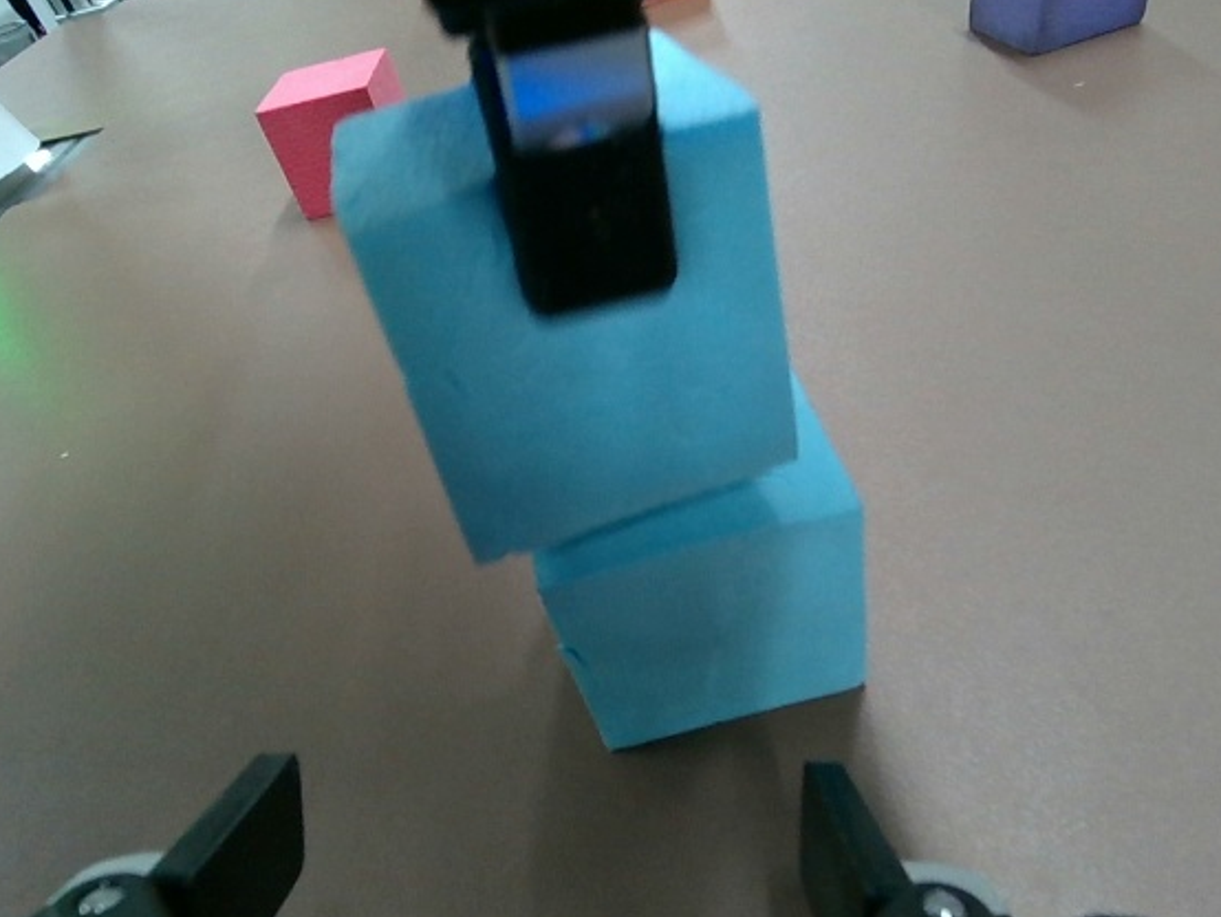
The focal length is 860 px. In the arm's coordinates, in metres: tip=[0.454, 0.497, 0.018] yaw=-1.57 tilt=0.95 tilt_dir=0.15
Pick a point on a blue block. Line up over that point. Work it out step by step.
Blue block: pixel (710, 609)
Going straight down, the gripper lands at: (593, 840)
Error right in the image ≈ 0.033 m
Error up in the image ≈ 0.026 m
Image right, in the arm's axes = (cos(yaw), sin(yaw)) = (cos(-1.57), sin(-1.57)) = (0.001, -1.000)
Image up, in the arm's axes = (-sin(yaw), cos(yaw)) = (1.000, 0.001)
Move = error right × image right + error up × image up = 0.033 × (0.001, -1.000) + 0.026 × (1.000, 0.001) = (0.026, -0.033) m
Goal = tip + move = (0.454, 0.497) + (0.026, -0.033) = (0.480, 0.464) m
Length of the move = √(0.026² + (-0.033)²) = 0.042 m
Lined up before moving (within 0.02 m)? 0.042 ≥ 0.02, so no
